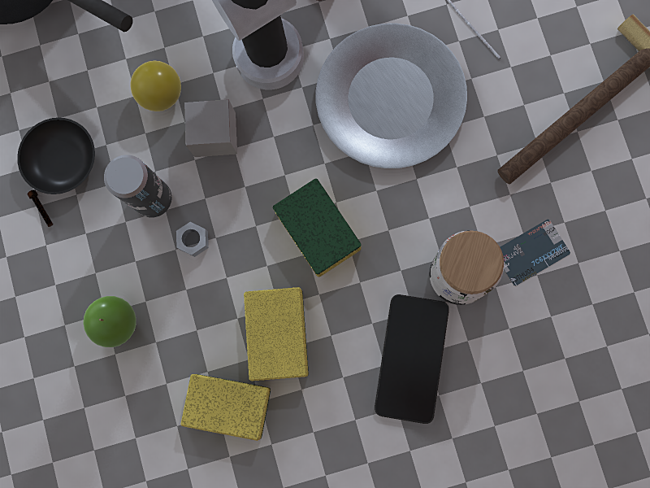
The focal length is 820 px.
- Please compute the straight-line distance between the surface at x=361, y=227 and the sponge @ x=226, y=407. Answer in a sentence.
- The distance separating the surface at x=361, y=227 and the sponge @ x=226, y=407 is roughly 29.1 centimeters.
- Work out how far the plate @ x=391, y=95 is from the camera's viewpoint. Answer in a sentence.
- The depth at the plate @ x=391, y=95 is 111.6 centimeters.
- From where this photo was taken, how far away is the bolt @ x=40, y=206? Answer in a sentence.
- The distance between the lens and the bolt @ x=40, y=206 is 111.0 centimeters.
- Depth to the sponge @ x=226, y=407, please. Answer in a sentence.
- From where the picture was taken, the sponge @ x=226, y=407 is about 104.0 centimeters away.
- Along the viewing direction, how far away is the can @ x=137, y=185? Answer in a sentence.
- Seen from the camera, the can @ x=137, y=185 lies at a depth of 97.9 centimeters.
